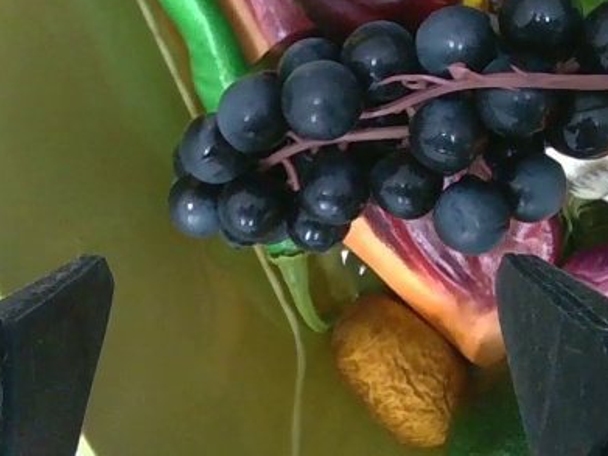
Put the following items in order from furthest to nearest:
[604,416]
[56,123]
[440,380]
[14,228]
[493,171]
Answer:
1. [440,380]
2. [56,123]
3. [14,228]
4. [493,171]
5. [604,416]

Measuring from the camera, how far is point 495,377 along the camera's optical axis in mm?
248

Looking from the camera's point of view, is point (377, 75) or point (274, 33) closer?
point (377, 75)

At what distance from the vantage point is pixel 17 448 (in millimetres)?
107

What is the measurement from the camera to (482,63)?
0.144 meters

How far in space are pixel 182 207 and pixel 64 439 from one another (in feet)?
0.257

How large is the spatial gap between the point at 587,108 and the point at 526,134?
14 mm

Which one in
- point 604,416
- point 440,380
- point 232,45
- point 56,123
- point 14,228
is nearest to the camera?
point 604,416

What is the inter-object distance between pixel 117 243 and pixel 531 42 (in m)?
0.138

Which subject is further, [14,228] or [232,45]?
[232,45]

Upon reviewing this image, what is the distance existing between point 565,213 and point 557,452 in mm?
159

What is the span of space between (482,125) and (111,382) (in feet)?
0.417

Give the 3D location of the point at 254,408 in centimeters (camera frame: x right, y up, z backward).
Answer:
(-1.7, -6.5, -24.9)

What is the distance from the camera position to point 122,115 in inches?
9.22

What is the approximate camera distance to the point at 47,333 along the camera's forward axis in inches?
4.63

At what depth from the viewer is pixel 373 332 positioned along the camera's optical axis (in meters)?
0.268

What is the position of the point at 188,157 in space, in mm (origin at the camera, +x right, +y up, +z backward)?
(-29, 18, -175)

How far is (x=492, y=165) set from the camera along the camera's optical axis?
0.164m

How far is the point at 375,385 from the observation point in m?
0.266

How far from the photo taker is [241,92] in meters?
0.159

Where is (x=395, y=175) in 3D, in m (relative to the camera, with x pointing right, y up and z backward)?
(0.022, 0.013, -0.162)

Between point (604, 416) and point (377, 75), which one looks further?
point (377, 75)
